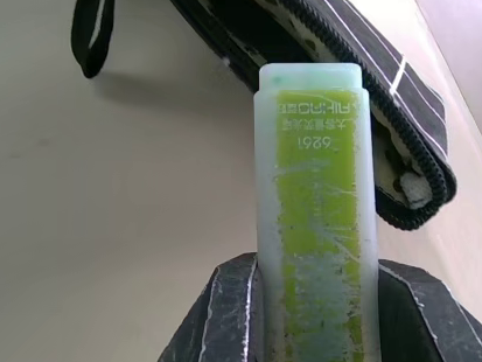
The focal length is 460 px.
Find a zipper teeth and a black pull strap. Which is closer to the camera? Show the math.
Zipper teeth: at (298, 9), depth ≈ 13.9 cm
Black pull strap: at (90, 54), depth ≈ 17.4 cm
Comparison: 13.9 < 17.4
Closer: zipper teeth
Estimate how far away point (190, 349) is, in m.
0.064
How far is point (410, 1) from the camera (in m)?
0.247
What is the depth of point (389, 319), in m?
0.084
